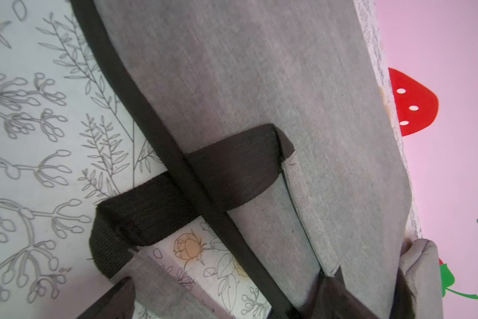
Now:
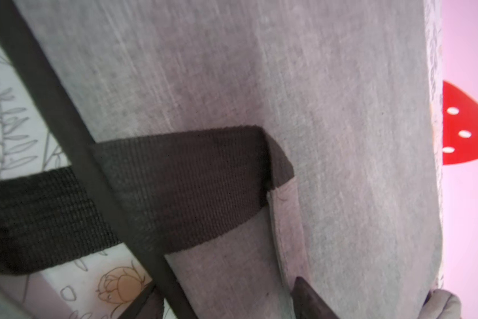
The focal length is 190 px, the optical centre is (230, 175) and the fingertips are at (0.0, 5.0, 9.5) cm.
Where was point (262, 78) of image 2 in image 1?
[265, 94]
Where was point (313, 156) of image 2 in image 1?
[303, 134]
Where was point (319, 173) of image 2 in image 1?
[309, 144]
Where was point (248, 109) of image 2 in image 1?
[260, 114]
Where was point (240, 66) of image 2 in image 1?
[252, 90]
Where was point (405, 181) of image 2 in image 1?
[369, 139]
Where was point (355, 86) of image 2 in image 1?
[320, 82]
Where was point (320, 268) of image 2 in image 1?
[323, 209]
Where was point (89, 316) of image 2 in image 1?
[171, 268]
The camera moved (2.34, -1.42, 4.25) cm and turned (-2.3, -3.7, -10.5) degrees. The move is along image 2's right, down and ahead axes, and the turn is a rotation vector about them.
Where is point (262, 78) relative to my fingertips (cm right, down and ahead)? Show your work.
Same point in image 1: (265, 94)
Lens distortion: small, but non-square pixels can throw off triangulation
Depth ≈ 9.4 cm
Right of the camera ≈ 1.6 cm
Down from the camera ≈ -4.5 cm
Offset = (right, down, depth) − fingertips = (1.6, -4.5, 9.4) − (0.0, 5.0, 9.5) = (1.6, -9.5, -0.1) cm
Between the fingers? no
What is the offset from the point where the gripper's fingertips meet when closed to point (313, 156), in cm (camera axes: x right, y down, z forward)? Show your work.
Same point in image 1: (303, 134)
Lens distortion: small, but non-square pixels can throw off triangulation
Depth ≈ 11.3 cm
Right of the camera = (x − centre x) × depth ÷ focal length = (313 − 230) × 11.3 ÷ 190 = 4.9 cm
Down from the camera = (y − centre y) × depth ÷ focal length = (156 − 175) × 11.3 ÷ 190 = -1.1 cm
Offset = (right, down, depth) − fingertips = (4.9, -1.1, 11.3) − (0.0, 5.0, 9.5) = (4.9, -6.1, 1.8) cm
Between the fingers? no
